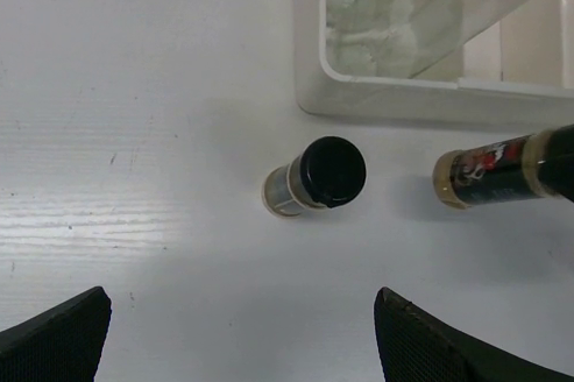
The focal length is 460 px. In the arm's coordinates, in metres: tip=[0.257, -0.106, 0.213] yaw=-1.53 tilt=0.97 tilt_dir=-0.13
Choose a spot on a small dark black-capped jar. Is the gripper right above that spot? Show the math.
Small dark black-capped jar: pixel (325, 178)
Spot straight below the gripper: (185, 280)
Offset right in the image ≈ 0.069 m
Offset up in the image ≈ 0.059 m
Image right, in the arm's axes = (cos(yaw), sin(yaw)) = (cos(-1.53), sin(-1.53)) = (0.041, -0.999)
Image up, in the arm's axes = (-sin(yaw), cos(yaw)) = (0.999, 0.041)
Move = offset right · image right + offset up · image up = 0.069 · (0.041, -0.999) + 0.059 · (0.999, 0.041) = (0.062, -0.067) m
New position = tip + move = (0.257, -0.106) + (0.062, -0.067) = (0.319, -0.173) m
Length of the move = √(0.062² + (-0.067)²) = 0.091 m
Lined up (within 0.02 m)? 0.091 ≥ 0.02, so no
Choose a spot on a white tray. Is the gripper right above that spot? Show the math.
White tray: pixel (551, 65)
Spot straight below the gripper: (185, 280)
Offset right in the image ≈ 0.276 m
Offset up in the image ≈ 0.169 m
Image right, in the arm's axes = (cos(yaw), sin(yaw)) = (cos(-1.53), sin(-1.53)) = (0.041, -0.999)
Image up, in the arm's axes = (-sin(yaw), cos(yaw)) = (0.999, 0.041)
Move = offset right · image right + offset up · image up = 0.276 · (0.041, -0.999) + 0.169 · (0.999, 0.041) = (0.180, -0.269) m
New position = tip + move = (0.257, -0.106) + (0.180, -0.269) = (0.437, -0.375) m
Length of the move = √(0.180² + (-0.269)²) = 0.324 m
Lined up (within 0.02 m)? 0.324 ≥ 0.02, so no
